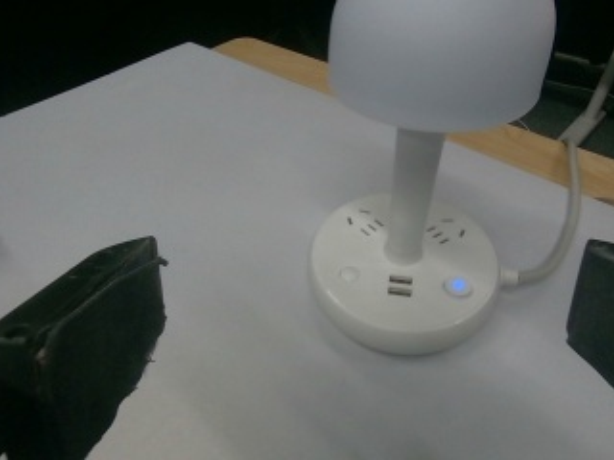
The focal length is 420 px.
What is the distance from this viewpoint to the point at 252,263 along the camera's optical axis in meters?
0.297

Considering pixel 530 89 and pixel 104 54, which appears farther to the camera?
pixel 104 54

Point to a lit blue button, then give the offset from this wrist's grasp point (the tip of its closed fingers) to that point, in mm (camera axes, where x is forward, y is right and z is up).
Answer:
(459, 286), offset (122, 74, -26)

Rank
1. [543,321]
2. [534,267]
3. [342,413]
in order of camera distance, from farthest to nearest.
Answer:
[534,267] > [543,321] > [342,413]

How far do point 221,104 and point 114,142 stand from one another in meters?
0.117

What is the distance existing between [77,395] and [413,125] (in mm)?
135

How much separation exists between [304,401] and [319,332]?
1.70 inches

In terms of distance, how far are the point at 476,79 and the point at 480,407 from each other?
168 millimetres

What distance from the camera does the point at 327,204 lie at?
0.337 meters

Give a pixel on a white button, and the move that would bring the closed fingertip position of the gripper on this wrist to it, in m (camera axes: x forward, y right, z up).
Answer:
(348, 275), offset (0.136, 0.012, -0.020)

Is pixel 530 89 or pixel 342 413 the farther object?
pixel 342 413

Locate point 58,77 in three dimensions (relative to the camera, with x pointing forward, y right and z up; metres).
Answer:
(0.723, -0.424, 0.261)

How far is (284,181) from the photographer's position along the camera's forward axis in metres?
0.361

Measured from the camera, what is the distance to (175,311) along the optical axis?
0.894ft

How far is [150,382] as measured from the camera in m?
0.239

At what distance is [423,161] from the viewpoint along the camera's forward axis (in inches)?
7.89

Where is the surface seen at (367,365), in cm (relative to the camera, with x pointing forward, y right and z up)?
(23.8, 3.5, -7.8)

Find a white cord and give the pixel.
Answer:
(568, 230)

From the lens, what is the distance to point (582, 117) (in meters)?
1.479

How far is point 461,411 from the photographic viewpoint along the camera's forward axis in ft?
0.712
